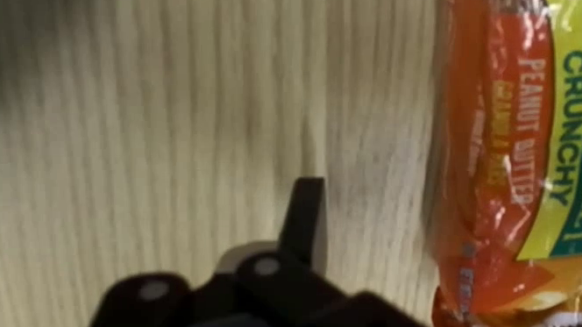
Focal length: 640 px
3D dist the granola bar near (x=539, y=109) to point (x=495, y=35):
19 mm
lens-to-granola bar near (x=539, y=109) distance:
131 mm
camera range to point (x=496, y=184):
139 mm
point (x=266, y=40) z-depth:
154 mm
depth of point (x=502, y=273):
150 mm
